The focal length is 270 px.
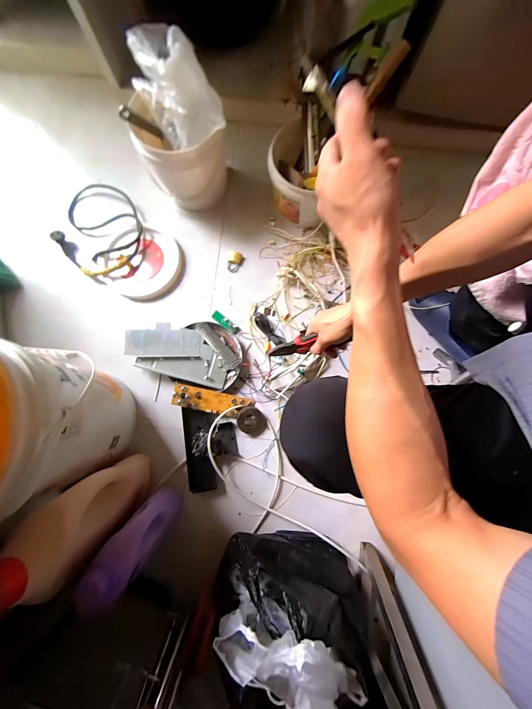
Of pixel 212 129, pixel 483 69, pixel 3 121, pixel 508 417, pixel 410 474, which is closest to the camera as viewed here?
pixel 410 474

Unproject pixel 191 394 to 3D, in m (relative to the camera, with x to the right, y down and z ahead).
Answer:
(-0.187, 0.100, 0.670)

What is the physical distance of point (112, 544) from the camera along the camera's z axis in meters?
0.47

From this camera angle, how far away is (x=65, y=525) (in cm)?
43.9

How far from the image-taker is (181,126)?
1.930 ft

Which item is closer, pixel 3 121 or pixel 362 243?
pixel 362 243

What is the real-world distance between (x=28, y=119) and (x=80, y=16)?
1.865ft

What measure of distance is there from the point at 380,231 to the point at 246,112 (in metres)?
0.85

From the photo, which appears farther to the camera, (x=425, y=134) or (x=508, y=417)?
(x=425, y=134)

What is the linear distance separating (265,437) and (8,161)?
1415mm

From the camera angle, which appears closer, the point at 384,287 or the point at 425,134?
the point at 384,287

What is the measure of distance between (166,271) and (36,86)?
920mm

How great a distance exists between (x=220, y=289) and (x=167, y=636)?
31.56 inches

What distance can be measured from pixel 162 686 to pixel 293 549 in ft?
0.99

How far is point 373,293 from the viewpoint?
229 millimetres

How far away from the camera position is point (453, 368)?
2.324 ft

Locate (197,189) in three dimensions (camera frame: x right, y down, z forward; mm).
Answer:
(-180, -436, 706)

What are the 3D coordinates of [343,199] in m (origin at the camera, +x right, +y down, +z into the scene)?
(0.067, -0.133, 0.229)

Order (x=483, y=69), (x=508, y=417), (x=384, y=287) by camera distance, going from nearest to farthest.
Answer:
(x=384, y=287), (x=508, y=417), (x=483, y=69)

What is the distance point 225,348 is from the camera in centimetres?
71.1

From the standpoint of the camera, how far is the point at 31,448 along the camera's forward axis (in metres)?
0.38

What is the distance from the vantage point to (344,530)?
2.239 feet

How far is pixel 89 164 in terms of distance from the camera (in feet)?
3.69
